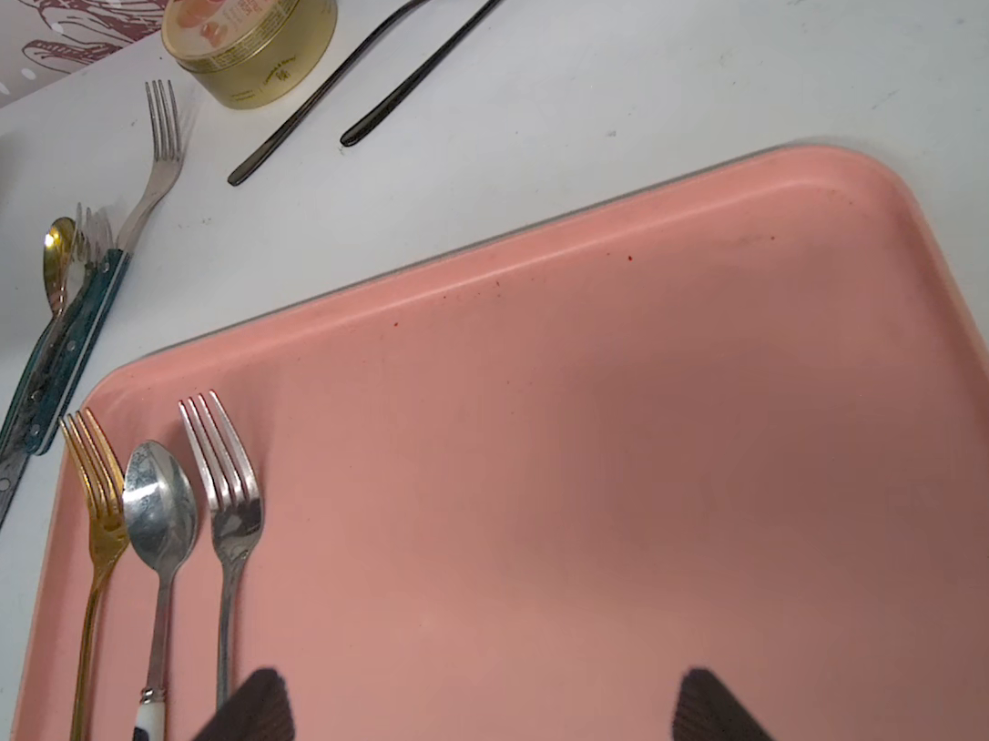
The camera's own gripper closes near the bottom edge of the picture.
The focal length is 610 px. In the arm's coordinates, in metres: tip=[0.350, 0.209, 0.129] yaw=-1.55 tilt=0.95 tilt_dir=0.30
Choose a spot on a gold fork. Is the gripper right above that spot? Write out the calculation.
Gold fork: at (96, 514)
Going straight down, the gripper lands at: (612, 683)
Gap right in the image: about -0.237 m
Gap up in the image: about 0.062 m
Image right, in the arm's axes = (cos(yaw), sin(yaw)) = (cos(-1.55), sin(-1.55)) = (0.021, -1.000)
Image up, in the arm's axes = (-sin(yaw), cos(yaw)) = (1.000, 0.021)
Move = gap right * image right + gap up * image up = -0.237 * (0.021, -1.000) + 0.062 * (1.000, 0.021) = (0.057, 0.238) m
New position = tip + move = (0.350, 0.209) + (0.057, 0.238) = (0.407, 0.447) m
Distance to move = sqrt(0.057^2 + 0.238^2) = 0.245 m
Lined up (within 0.02 m)? 0.245 >= 0.02, so no
